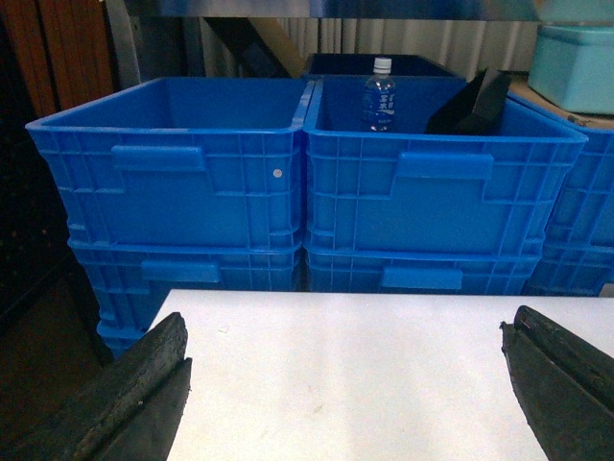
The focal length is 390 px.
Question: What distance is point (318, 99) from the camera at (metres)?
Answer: 0.592

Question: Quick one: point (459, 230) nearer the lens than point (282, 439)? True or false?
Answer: False.

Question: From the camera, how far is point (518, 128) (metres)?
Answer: 0.557

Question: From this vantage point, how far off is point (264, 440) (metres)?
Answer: 0.335

